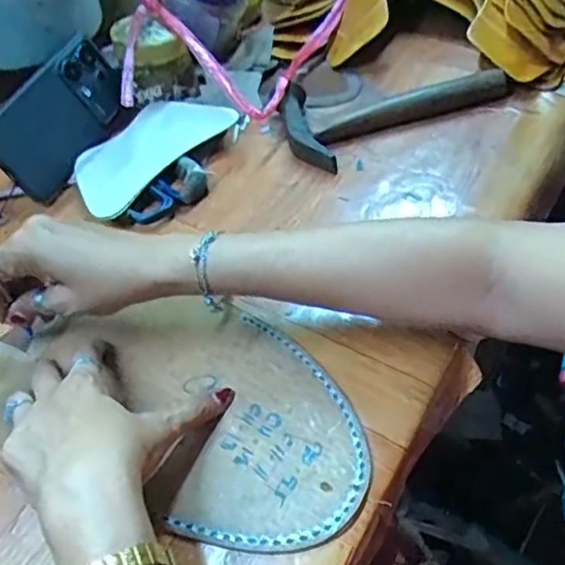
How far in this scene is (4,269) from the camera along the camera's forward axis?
420 millimetres

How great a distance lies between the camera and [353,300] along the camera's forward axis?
39.6 centimetres

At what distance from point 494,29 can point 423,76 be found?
0.277 feet

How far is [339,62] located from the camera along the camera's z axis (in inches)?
27.19

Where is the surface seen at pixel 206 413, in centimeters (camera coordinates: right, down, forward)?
(-5.0, 8.7, 41.2)

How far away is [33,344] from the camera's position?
1.630 ft

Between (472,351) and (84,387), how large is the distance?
0.27 meters

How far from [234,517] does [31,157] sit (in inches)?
15.08

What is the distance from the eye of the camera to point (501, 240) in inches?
14.11

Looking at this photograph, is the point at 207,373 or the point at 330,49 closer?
the point at 207,373

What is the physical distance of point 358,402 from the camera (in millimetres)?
417

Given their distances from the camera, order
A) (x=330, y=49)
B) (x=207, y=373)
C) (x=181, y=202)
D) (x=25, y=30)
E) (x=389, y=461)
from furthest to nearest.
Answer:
(x=330, y=49) > (x=25, y=30) > (x=181, y=202) > (x=207, y=373) > (x=389, y=461)

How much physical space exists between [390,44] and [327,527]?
50.6 centimetres

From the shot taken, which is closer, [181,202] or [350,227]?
[350,227]

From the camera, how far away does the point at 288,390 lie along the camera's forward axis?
42.8 centimetres

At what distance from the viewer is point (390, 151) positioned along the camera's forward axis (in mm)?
574

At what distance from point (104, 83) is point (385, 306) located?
0.42m

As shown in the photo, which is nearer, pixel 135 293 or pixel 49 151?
pixel 135 293

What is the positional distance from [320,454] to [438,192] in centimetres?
25.8

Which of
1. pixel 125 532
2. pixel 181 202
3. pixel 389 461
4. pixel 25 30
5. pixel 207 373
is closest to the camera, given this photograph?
pixel 125 532

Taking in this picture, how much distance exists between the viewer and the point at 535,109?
59.2 cm

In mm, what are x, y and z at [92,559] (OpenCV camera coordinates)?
(-87, 128, 288)

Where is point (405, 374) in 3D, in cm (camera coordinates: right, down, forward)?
(8.6, 6.5, 42.8)
